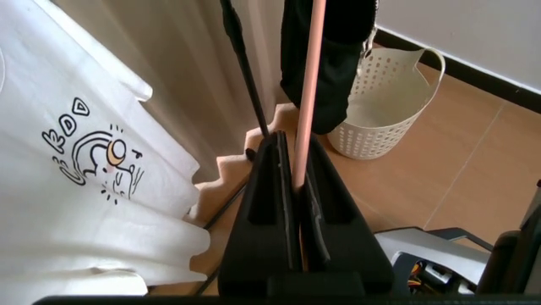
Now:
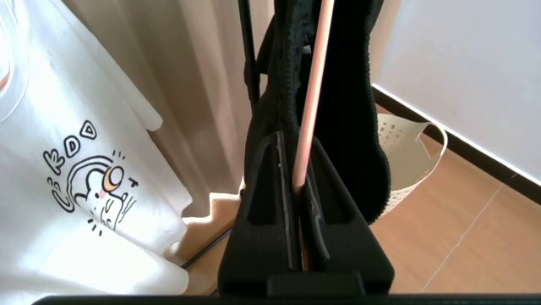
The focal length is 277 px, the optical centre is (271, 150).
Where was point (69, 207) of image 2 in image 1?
[80, 180]
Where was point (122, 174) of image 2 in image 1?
[125, 147]
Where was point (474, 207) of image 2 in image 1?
[478, 128]
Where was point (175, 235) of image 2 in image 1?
[190, 201]
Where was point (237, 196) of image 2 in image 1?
[243, 158]
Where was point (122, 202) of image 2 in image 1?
[130, 174]
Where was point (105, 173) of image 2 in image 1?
[107, 147]
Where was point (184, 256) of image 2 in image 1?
[204, 218]
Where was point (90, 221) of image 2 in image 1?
[103, 192]
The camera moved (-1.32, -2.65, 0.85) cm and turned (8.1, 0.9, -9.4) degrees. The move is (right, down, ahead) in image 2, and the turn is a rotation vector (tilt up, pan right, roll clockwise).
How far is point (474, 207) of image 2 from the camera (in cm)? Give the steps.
Match in image 1: (478, 128)
Lens distortion: small
With the camera's turn undone = (478, 128) rotated by (-8.1, -0.9, 9.4) degrees = (470, 201)
Disparity in y = 201 - 207 = -6 px, too small to triangulate
Estimated depth ≈ 116.8 cm
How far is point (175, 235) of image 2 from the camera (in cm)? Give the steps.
Match in image 1: (190, 201)
Lens distortion: small
With the camera's turn undone = (190, 201) rotated by (-8.1, -0.9, 9.4) degrees = (172, 228)
Disparity in y = 228 - 235 = -7 px, too small to triangulate
Estimated depth ≈ 83.4 cm
